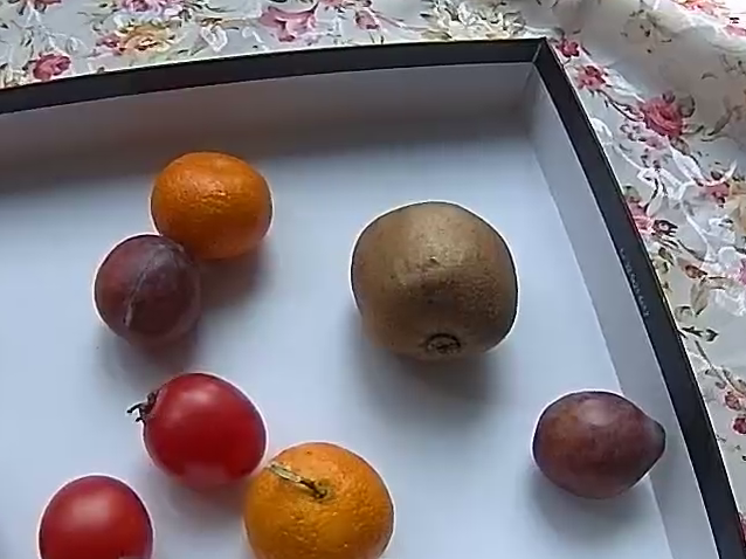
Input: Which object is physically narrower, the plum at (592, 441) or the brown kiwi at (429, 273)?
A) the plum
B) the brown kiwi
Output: A
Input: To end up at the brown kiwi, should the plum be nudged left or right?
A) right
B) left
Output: B
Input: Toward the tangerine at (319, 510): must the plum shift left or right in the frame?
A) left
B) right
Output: A
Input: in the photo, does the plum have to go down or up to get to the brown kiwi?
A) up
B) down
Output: A
